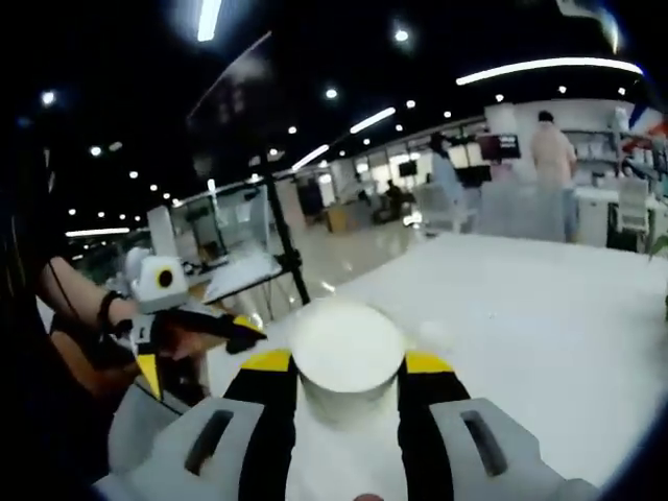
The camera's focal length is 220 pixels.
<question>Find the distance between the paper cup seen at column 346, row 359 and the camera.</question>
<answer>approximately 8.7 centimeters</answer>
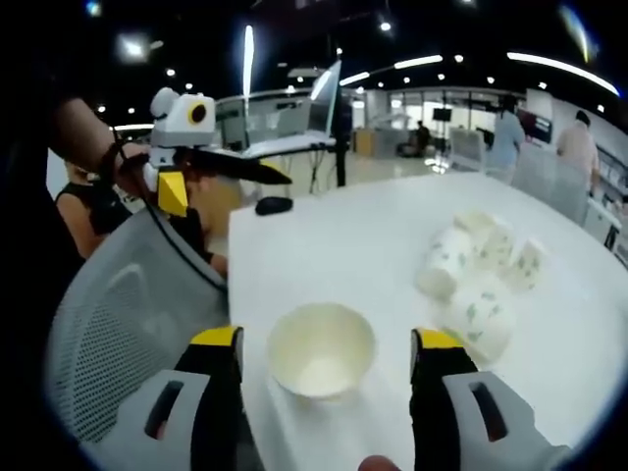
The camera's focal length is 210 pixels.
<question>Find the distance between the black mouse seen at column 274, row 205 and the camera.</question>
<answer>approximately 49.7 centimeters</answer>
